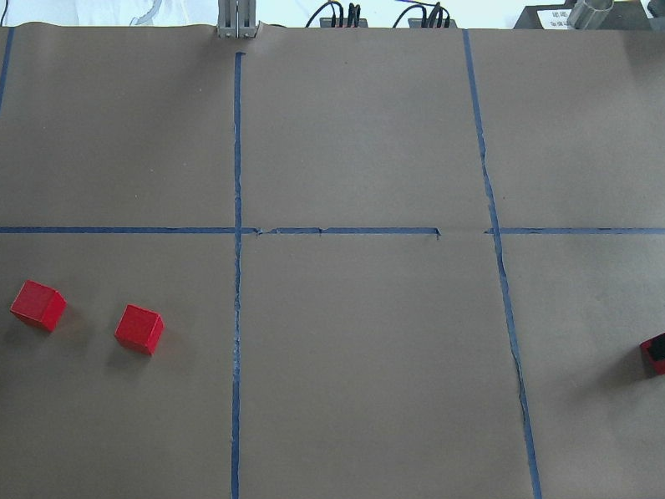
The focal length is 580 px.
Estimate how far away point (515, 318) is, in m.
0.853
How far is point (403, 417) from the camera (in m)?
0.798
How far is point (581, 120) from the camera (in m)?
0.976
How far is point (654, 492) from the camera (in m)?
0.766
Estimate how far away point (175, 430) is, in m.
0.790
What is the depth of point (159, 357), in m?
0.828
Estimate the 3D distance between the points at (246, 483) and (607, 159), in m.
0.767
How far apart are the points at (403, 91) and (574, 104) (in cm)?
28.6
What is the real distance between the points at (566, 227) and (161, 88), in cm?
68.9
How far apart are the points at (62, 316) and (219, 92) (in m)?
0.457
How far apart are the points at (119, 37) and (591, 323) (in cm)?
90.3
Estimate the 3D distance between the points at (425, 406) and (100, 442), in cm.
44.6
